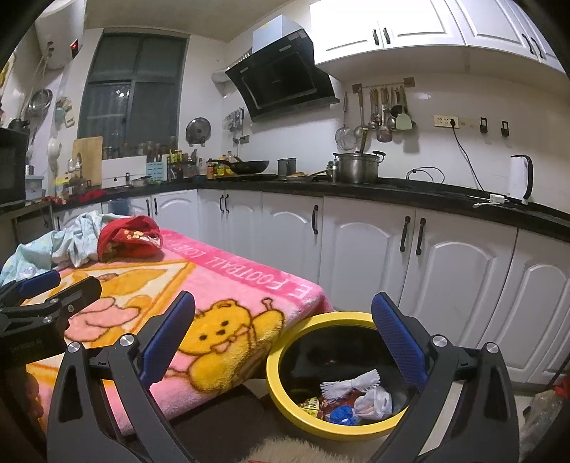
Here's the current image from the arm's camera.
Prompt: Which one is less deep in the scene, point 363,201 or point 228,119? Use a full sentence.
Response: Of point 228,119 and point 363,201, the one nearer the lens is point 363,201.

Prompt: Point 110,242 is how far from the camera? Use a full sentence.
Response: The z-distance from the camera to point 110,242 is 1.6 feet.

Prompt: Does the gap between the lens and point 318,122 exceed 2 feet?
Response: yep

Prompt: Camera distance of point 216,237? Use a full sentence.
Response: Relative to the camera, point 216,237 sits at a depth of 5.3 feet.

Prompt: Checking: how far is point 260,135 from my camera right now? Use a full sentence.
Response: In camera coordinates, point 260,135 has a depth of 6.2 feet.

